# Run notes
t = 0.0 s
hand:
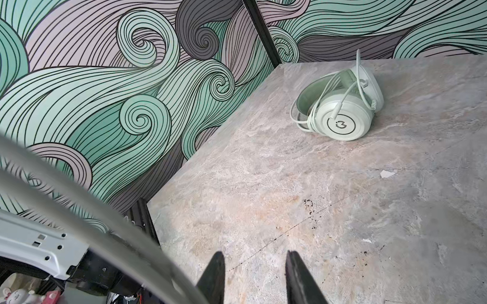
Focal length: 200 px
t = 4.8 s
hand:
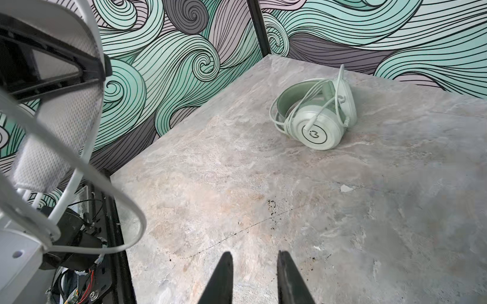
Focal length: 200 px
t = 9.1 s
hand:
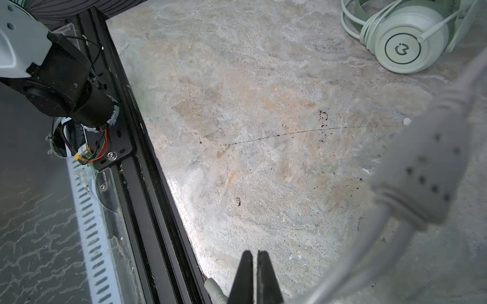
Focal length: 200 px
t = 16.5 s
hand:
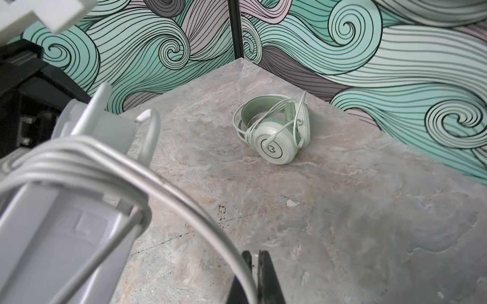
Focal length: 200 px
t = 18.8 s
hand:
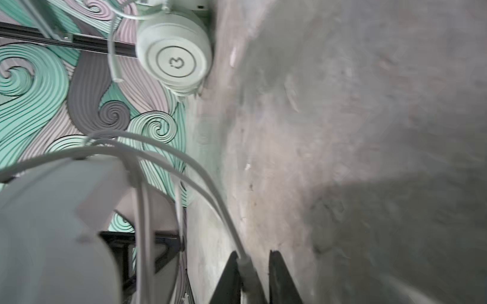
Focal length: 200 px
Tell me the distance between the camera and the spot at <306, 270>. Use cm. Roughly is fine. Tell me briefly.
From the lens, the spot at <306, 270> is about 10cm away.
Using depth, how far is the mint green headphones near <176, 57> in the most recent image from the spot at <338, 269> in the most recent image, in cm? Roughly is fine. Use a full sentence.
The mint green headphones near <176, 57> in the most recent image and the spot at <338, 269> in the most recent image are 29cm apart.
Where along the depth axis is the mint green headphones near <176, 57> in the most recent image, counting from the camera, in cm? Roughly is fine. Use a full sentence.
Measured from the camera, the mint green headphones near <176, 57> in the most recent image is 28cm away.
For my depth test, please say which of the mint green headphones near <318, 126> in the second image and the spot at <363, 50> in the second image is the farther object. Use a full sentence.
Looking at the mint green headphones near <318, 126> in the second image and the spot at <363, 50> in the second image, the one further back is the spot at <363, 50> in the second image.
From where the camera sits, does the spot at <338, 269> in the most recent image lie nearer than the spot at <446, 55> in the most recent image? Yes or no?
No.
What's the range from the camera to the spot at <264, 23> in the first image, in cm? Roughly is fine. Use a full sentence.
The distance from the camera to the spot at <264, 23> in the first image is 77cm.
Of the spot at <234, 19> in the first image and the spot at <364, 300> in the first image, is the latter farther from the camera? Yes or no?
No.
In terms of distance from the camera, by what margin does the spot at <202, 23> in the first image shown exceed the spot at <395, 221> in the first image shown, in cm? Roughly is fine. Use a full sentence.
The additional distance from the camera to the spot at <202, 23> in the first image shown, beyond the spot at <395, 221> in the first image shown, is 40cm.
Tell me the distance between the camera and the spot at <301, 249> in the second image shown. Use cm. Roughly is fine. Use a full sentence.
In camera coordinates, the spot at <301, 249> in the second image shown has a depth of 33cm.
